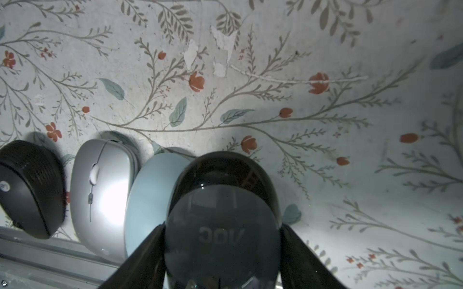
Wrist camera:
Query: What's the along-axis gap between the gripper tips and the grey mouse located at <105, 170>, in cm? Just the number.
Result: 4.5
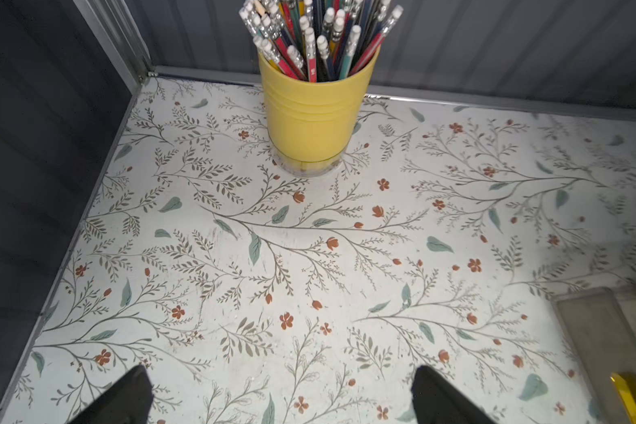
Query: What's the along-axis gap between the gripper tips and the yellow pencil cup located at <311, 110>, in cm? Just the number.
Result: 21.1
